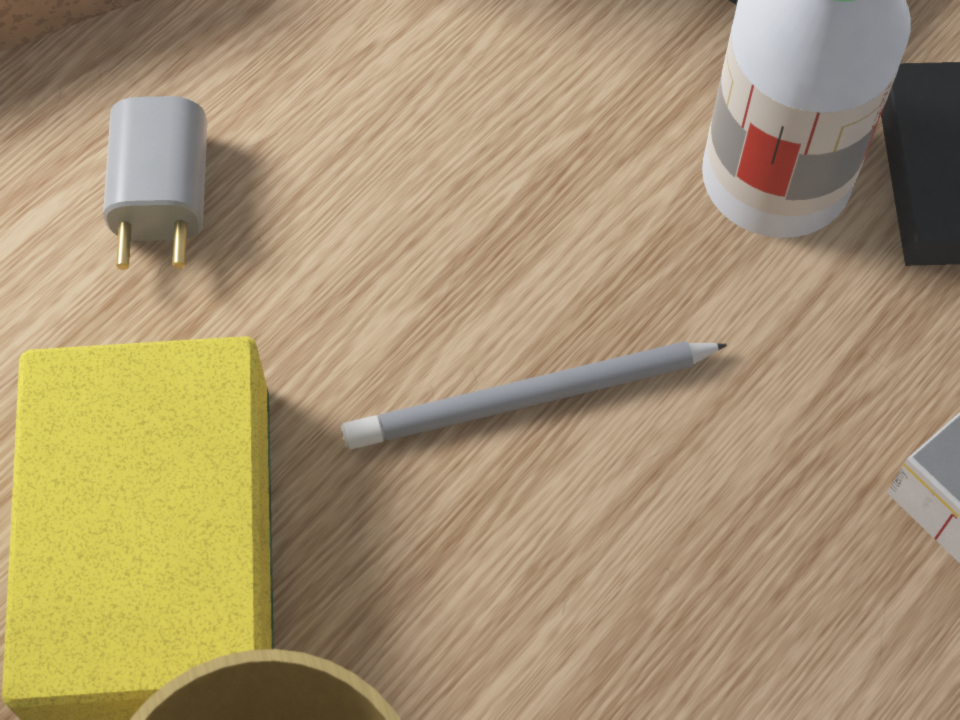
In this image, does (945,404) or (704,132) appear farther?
(704,132)

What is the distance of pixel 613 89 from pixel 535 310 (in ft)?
0.316

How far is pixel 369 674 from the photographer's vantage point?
535 millimetres

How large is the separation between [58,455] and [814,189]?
26.0 cm

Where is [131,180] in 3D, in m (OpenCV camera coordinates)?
(-0.118, -0.061, 0.583)

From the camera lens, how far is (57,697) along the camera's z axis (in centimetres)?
49.2

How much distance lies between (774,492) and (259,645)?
17.6 centimetres

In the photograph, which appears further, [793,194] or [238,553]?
[793,194]

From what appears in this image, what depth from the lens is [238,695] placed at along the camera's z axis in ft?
1.493

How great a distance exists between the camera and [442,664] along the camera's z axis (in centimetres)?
53.7

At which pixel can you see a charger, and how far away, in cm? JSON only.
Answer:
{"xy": [155, 173], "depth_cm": 58.4}

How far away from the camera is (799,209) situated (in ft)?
1.925

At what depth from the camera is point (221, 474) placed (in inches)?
20.55

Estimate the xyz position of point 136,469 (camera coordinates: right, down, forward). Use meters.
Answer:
(-0.104, 0.033, 0.523)

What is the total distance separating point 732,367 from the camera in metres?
0.582

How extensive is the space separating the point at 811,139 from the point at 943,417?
10.5 cm

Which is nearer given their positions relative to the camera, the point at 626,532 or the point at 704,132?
the point at 626,532

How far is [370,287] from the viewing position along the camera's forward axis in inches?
23.42
